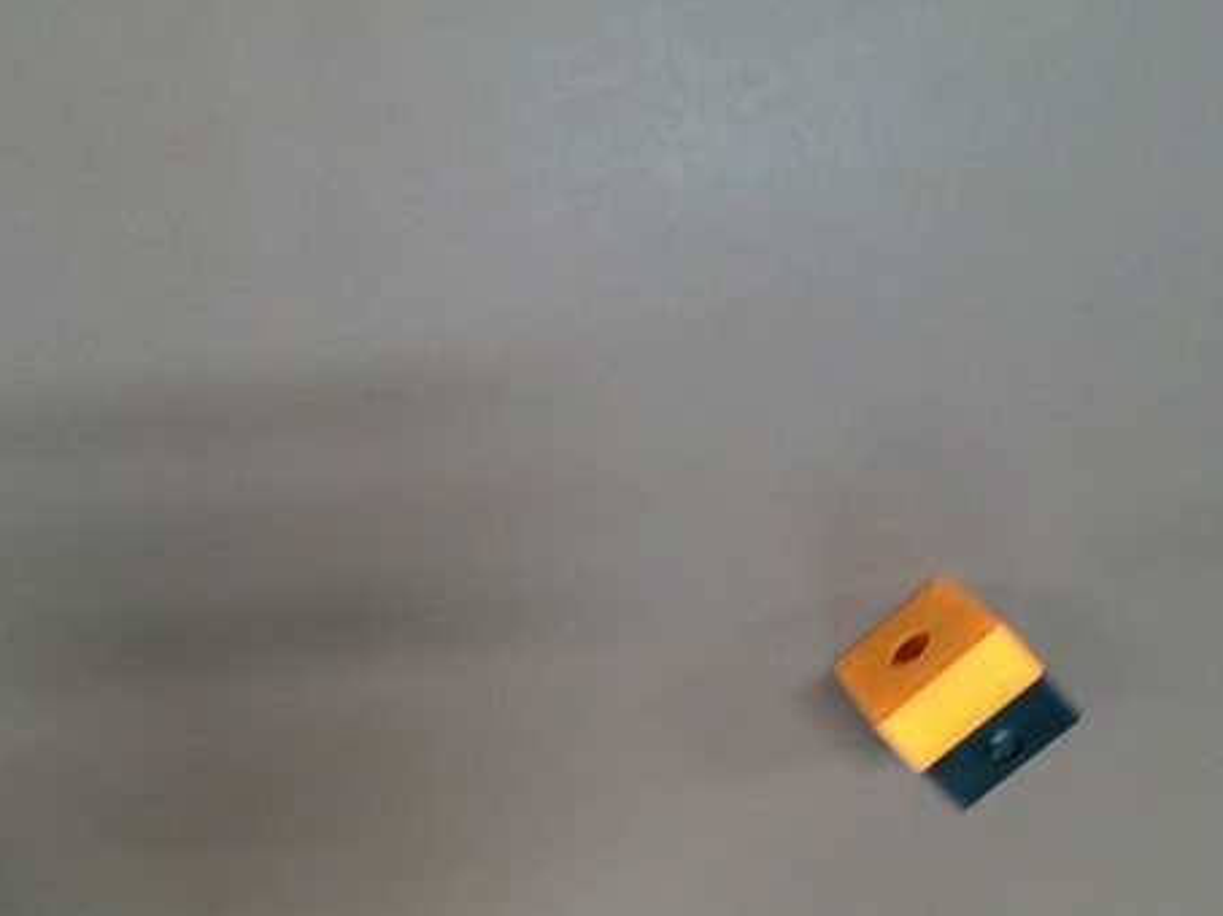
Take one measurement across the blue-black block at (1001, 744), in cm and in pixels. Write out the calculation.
Physical size ≈ 6.6 cm
Endpoints: (946, 790), (1059, 698)
Size in the image = √((1059 - 946)² + (790 - 698)²) = 146 px
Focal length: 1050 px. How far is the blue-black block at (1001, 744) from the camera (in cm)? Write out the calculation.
Depth = focal length × physical size / size in the image = 1050 × 6.6 / 146 = 47.5 cm
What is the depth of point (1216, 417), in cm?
50.5
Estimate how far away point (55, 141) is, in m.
0.466
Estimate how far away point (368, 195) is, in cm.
47.3
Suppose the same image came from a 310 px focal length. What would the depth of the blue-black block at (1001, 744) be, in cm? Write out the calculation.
Depth = focal length × physical size / size in the image = 310 × 6.6 / 146 = 14.0 cm
